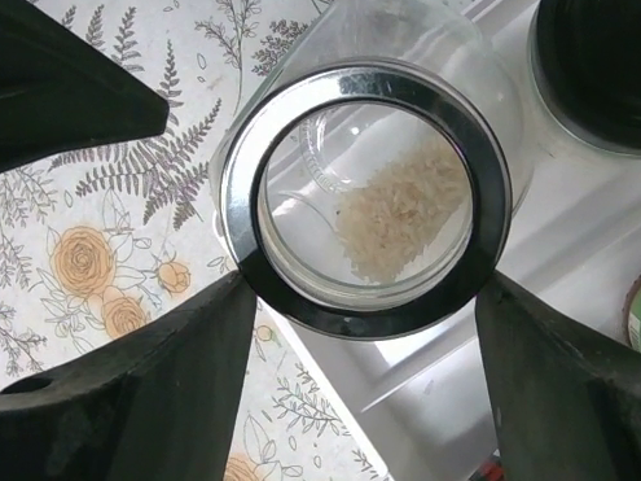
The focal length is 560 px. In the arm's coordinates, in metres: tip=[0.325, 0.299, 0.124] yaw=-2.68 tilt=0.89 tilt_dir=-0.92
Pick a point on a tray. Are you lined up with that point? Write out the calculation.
Tray: at (618, 213)
Where the gripper would land, going straight down: (363, 278)
Gap right in the image ≈ 0.084 m
Gap up in the image ≈ 0.015 m
Image right, in the arm's axes = (cos(yaw), sin(yaw)) = (cos(-2.68), sin(-2.68)) = (-0.895, -0.445)
Image up, in the arm's axes = (-sin(yaw), cos(yaw)) = (0.445, -0.895)
Move = gap right × image right + gap up × image up = 0.084 × (-0.895, -0.445) + 0.015 × (0.445, -0.895) = (-0.069, -0.051) m
New position = tip + move = (0.325, 0.299) + (-0.069, -0.051) = (0.256, 0.248) m
Distance to move = √((-0.069)² + (-0.051)²) = 0.086 m
Lined up (within 0.02 m)? 0.086 ≥ 0.02, so no
